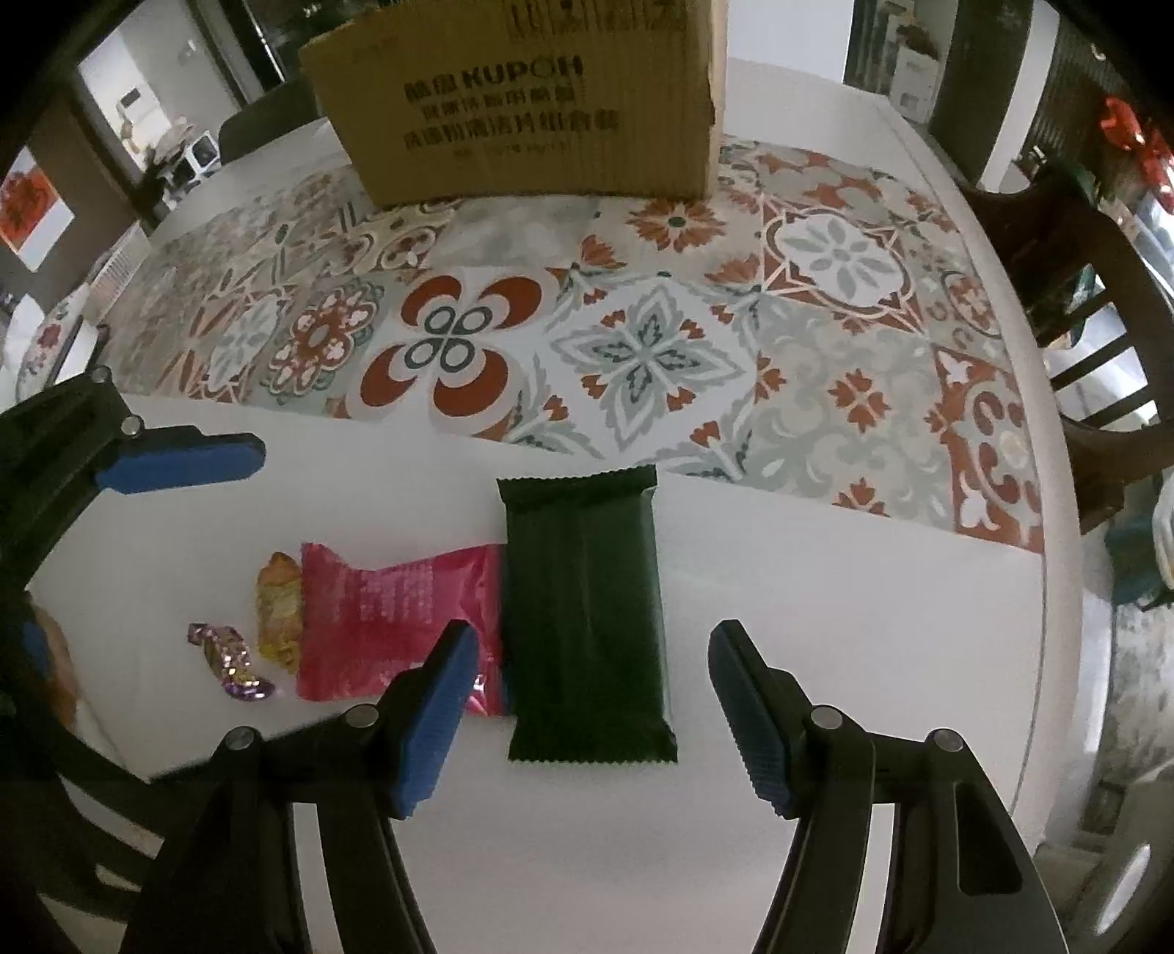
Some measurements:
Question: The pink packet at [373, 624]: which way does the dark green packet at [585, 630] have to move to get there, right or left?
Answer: left

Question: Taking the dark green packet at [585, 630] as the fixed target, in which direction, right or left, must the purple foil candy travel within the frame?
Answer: right

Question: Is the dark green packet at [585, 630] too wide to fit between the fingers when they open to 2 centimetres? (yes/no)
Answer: yes

